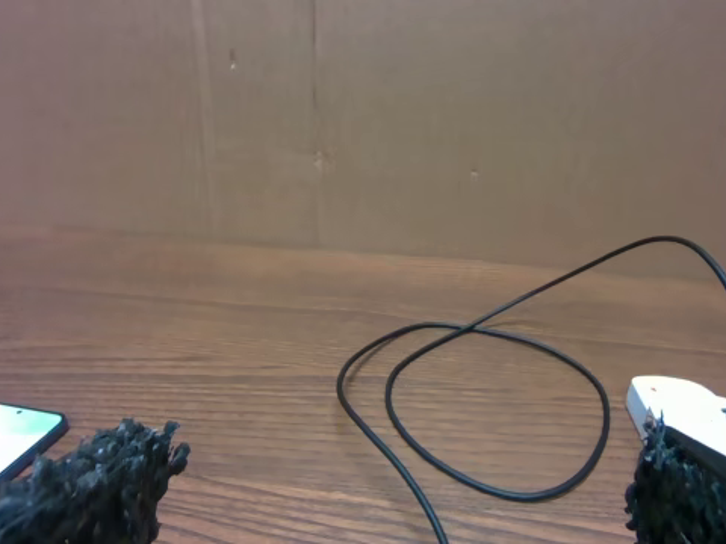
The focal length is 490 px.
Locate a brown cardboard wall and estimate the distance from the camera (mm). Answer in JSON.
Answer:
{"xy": [410, 123], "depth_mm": 576}

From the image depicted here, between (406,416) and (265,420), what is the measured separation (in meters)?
0.10

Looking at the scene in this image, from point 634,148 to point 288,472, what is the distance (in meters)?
0.50

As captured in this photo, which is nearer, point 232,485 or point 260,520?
point 260,520

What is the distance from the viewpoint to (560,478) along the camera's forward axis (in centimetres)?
31.2

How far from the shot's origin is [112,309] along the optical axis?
51.6 centimetres

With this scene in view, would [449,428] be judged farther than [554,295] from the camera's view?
No

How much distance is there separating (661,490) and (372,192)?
554mm

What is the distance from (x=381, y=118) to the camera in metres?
0.58

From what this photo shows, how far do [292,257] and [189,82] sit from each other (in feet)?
0.80

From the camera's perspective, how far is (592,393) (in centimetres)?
38.8

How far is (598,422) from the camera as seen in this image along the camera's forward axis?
1.173ft

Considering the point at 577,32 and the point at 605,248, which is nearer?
the point at 577,32

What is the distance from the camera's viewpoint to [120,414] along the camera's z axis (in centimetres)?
37.5

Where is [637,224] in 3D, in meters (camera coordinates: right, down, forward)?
(0.334, -0.058, 0.569)

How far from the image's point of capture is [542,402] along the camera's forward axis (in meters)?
0.38

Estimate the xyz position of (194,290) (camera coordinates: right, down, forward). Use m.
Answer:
(-0.182, 0.020, 0.550)

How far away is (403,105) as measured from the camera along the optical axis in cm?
57.0
